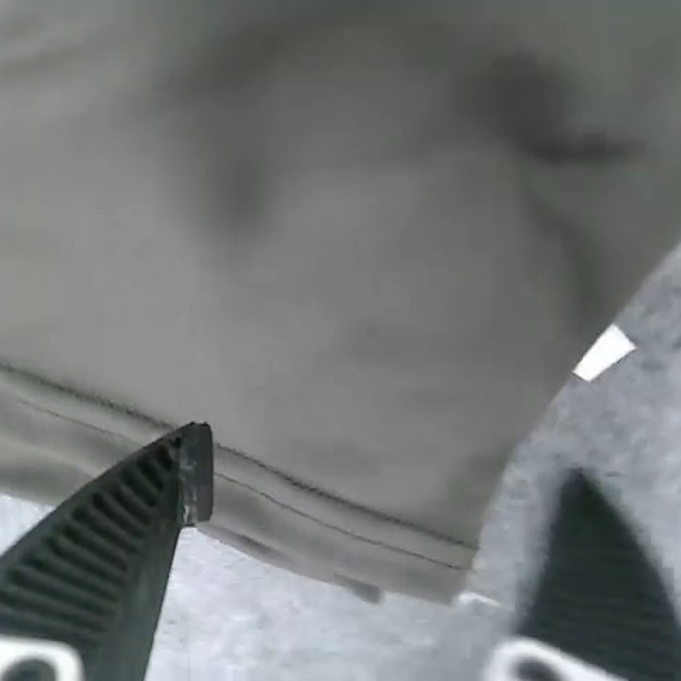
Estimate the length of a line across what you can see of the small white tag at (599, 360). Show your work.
Real span ≈ 1.7 cm
Endpoints: (581, 379), (626, 334)
Span in the image = √((626 − 581)² + (379 − 334)²) = 64 px
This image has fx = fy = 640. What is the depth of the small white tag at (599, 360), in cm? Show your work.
Depth = focal length × real span / span in the image = 640 × 1.7 / 64 = 17.0 cm
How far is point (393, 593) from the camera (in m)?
0.219
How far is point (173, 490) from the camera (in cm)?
11.4
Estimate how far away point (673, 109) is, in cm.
15.1
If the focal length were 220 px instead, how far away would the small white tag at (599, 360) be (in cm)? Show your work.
Depth = focal length × real span / span in the image = 220 × 1.7 / 64 = 5.8 cm
